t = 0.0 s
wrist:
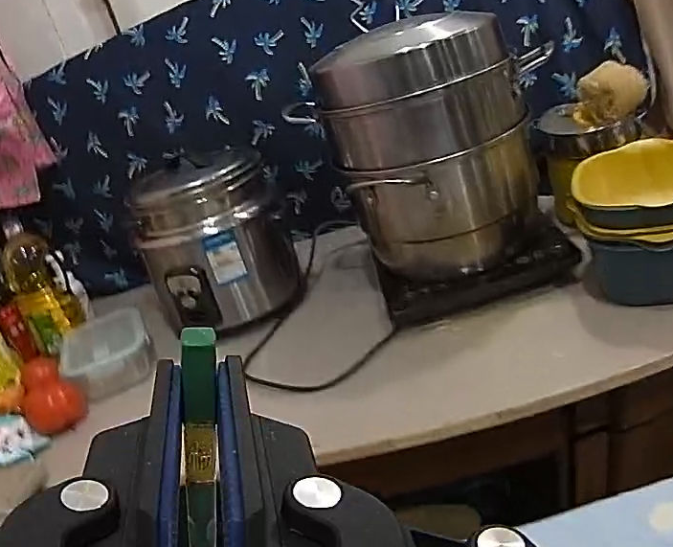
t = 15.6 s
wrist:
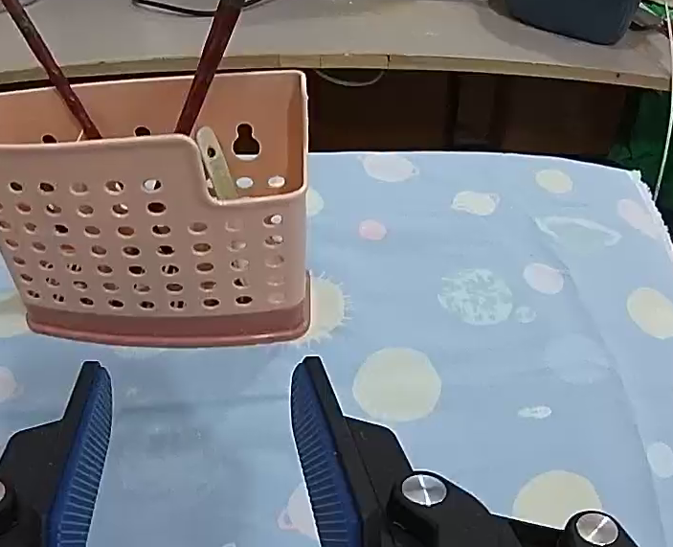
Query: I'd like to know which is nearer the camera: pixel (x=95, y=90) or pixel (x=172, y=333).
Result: pixel (x=95, y=90)
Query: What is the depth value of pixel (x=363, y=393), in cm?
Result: 33.3 centimetres
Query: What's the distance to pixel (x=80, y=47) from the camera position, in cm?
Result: 60.5 centimetres
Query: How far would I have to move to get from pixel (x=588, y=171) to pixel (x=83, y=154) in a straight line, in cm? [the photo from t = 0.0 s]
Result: 93.3 centimetres
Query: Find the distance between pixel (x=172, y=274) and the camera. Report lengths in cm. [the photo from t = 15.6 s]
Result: 31.5 centimetres
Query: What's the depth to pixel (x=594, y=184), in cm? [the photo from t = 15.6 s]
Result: 49.0 centimetres
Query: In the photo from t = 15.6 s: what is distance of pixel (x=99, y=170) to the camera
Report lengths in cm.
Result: 26.3 centimetres
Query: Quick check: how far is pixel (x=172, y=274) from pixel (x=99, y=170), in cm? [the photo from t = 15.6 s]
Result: 7.5 centimetres
